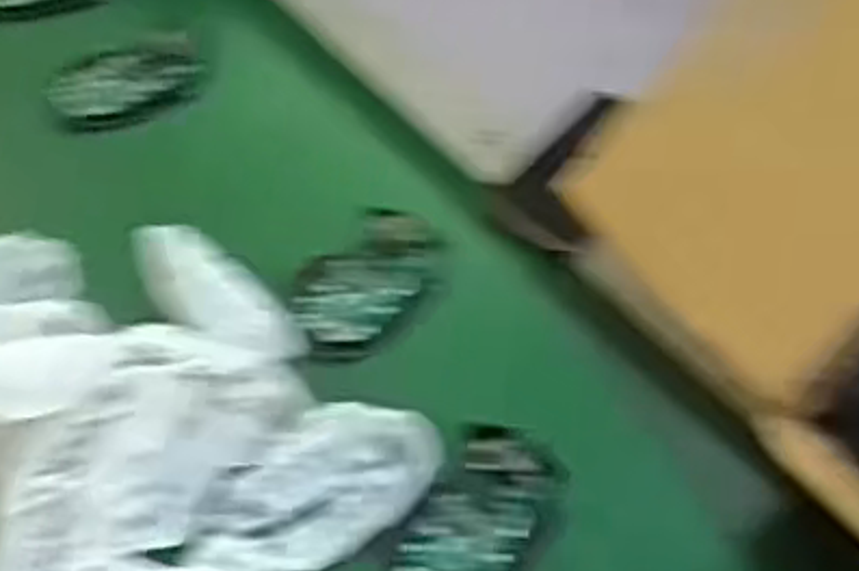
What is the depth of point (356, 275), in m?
0.781
